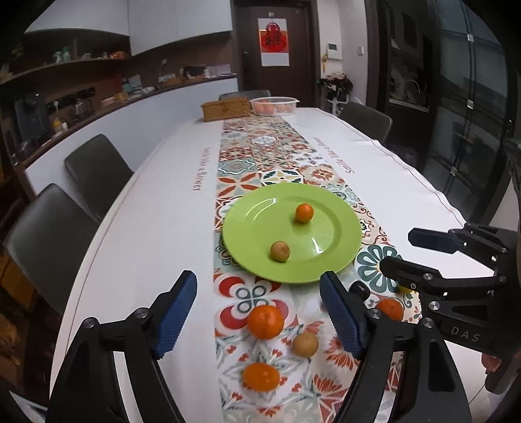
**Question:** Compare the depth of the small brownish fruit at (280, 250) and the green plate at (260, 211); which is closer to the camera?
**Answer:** The small brownish fruit.

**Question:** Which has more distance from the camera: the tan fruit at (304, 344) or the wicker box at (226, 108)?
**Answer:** The wicker box.

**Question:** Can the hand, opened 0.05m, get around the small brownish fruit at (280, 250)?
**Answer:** Yes.

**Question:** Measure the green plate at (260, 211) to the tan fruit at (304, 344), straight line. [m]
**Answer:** Around 0.235m.

